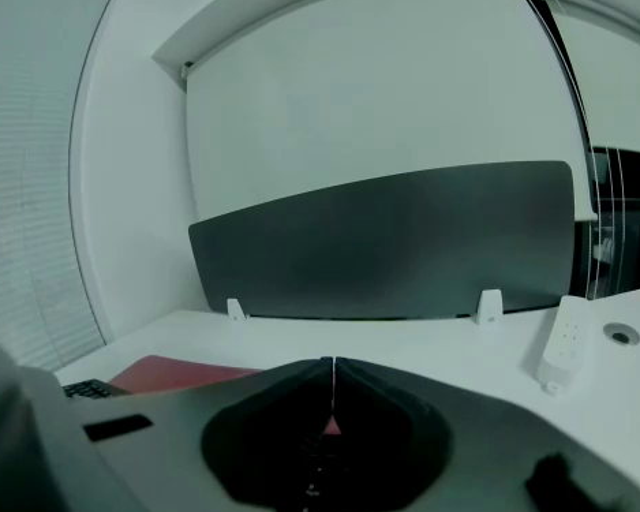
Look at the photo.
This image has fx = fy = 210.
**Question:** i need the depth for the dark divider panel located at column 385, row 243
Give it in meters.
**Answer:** Roughly 0.311 m from the viewpoint.

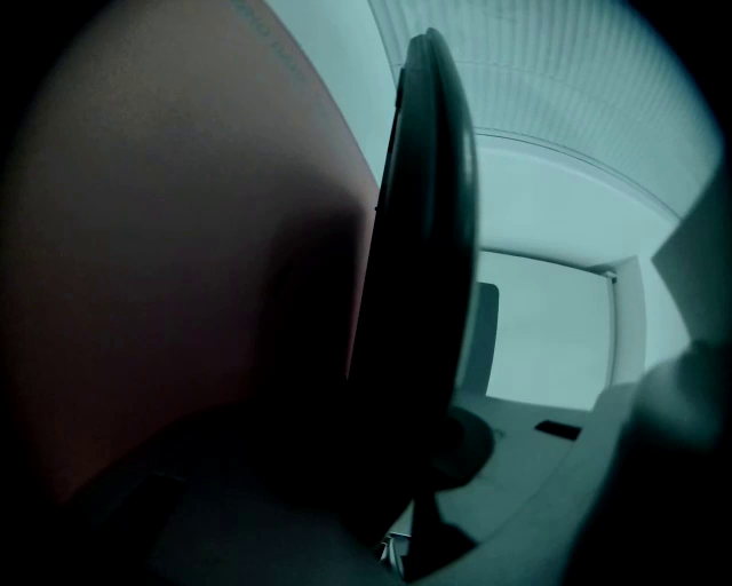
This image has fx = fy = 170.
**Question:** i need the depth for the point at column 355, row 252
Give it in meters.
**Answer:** Roughly 0.154 m from the viewpoint.

